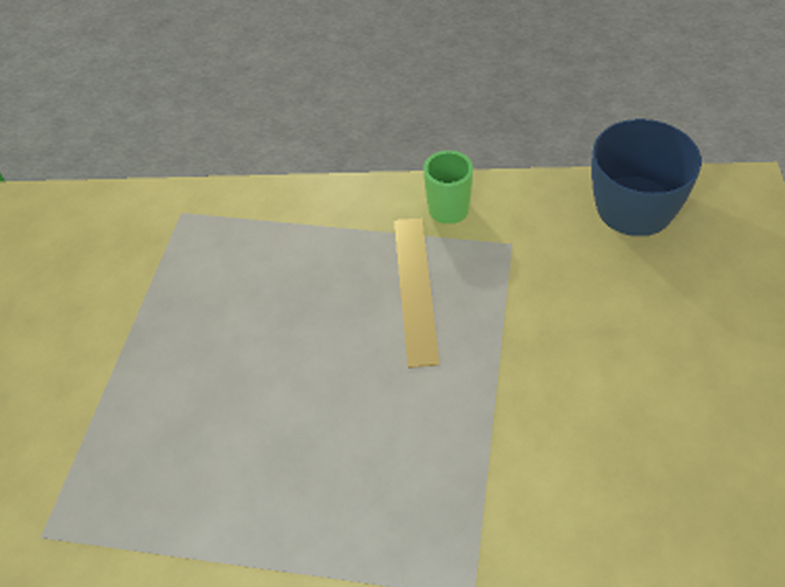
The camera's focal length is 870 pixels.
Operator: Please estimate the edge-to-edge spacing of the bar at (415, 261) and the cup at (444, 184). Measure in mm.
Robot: approx. 11 mm
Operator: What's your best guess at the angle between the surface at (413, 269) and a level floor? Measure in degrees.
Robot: approx. 0 degrees
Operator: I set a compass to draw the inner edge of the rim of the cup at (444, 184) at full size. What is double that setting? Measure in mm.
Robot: approx. 46 mm
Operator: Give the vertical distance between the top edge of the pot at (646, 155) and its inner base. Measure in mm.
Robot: approx. 79 mm
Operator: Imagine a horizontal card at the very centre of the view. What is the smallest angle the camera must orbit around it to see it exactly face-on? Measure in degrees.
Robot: approx. 36 degrees
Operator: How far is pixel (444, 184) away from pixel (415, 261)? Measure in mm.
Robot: approx. 92 mm
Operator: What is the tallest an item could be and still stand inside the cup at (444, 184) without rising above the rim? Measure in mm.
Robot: approx. 66 mm
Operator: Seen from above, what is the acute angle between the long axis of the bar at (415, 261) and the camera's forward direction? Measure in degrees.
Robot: approx. 1 degree
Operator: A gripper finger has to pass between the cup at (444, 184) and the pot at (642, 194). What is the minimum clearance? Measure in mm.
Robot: approx. 132 mm
